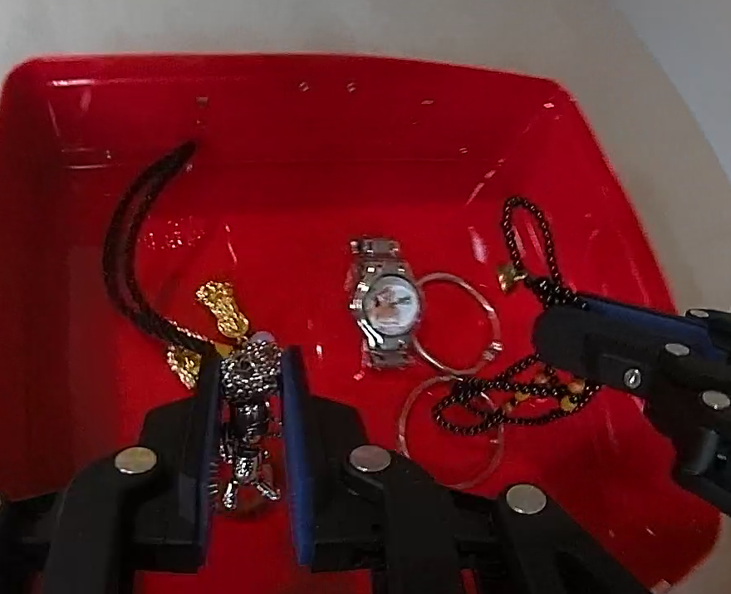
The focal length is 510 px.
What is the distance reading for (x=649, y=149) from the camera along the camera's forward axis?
1.239 ft

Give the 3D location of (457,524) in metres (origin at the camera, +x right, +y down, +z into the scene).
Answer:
(0.016, 0.037, 0.077)

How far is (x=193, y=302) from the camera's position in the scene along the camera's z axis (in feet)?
0.627

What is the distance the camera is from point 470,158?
0.266 metres

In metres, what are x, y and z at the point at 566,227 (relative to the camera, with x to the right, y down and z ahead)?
(0.104, -0.032, 0.245)

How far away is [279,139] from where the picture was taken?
0.701ft

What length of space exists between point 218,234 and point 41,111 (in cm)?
8.9

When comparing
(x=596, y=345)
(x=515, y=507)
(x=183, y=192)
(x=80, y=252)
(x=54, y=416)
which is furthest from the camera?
(x=183, y=192)

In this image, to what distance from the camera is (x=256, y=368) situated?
4.73 inches

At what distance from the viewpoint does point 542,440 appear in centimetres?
22.5

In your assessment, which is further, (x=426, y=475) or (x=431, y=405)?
(x=431, y=405)

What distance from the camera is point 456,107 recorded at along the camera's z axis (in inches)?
8.98

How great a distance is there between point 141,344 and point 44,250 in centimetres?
5.4

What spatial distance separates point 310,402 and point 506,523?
0.046 m

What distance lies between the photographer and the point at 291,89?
189mm

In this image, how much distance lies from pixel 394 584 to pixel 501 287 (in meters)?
0.204

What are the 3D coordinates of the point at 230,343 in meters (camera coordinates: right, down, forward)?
(-0.051, 0.018, 0.191)

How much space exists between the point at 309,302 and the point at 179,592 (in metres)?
0.125

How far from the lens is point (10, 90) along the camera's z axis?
0.127 metres

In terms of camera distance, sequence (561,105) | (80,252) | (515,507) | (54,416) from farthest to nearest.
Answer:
1. (561,105)
2. (80,252)
3. (54,416)
4. (515,507)

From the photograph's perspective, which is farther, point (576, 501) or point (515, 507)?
point (576, 501)

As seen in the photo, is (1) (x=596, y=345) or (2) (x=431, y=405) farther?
(2) (x=431, y=405)

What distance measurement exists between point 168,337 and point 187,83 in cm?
9.5
